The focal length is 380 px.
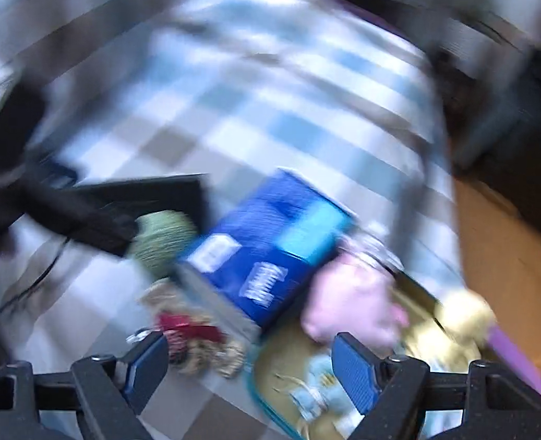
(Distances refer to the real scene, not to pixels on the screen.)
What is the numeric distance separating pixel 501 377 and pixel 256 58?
0.618m

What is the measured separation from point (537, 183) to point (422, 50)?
54.7cm

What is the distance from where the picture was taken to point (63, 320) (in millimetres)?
344

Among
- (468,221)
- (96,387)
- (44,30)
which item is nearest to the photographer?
(96,387)

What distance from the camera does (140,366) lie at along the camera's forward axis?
3.78 inches

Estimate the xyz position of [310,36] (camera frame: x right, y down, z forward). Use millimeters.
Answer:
(78, -346, 675)

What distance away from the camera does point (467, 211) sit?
1.016 metres

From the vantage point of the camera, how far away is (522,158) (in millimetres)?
867

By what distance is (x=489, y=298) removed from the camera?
870mm

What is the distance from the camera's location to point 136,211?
38.8cm

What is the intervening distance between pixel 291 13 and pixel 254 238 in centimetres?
53.0

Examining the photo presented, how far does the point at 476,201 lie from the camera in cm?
104.3

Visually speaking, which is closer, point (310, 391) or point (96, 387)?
point (96, 387)

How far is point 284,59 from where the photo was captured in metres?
0.618

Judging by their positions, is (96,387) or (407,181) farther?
(407,181)

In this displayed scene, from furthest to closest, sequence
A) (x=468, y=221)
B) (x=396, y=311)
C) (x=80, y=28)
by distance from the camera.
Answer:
(x=468, y=221) → (x=80, y=28) → (x=396, y=311)

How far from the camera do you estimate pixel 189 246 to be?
1.209 feet

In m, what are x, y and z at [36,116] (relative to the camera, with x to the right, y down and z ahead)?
(-0.116, -0.054, 0.165)

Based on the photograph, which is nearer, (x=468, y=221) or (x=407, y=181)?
(x=407, y=181)

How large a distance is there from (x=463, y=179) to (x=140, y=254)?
1.031m

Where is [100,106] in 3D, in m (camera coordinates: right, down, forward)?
(-0.242, -0.167, 0.509)

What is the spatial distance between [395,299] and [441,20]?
3.314ft

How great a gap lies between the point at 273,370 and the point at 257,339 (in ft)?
0.123
